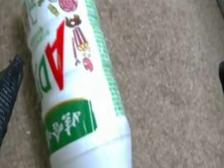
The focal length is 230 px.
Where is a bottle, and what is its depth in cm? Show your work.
Location: (76, 82)
Edges: (39, 98), (116, 83)
Size in the image = √((116 − 39)² + (98 − 83)²) = 78 px
Real size ≈ 5.2 cm
Distance = focal length × real size / size in the image = 230 × 5.2 / 78 = 15.3 cm
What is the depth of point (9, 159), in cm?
15.7
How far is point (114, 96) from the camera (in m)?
0.153
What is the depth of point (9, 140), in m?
0.161
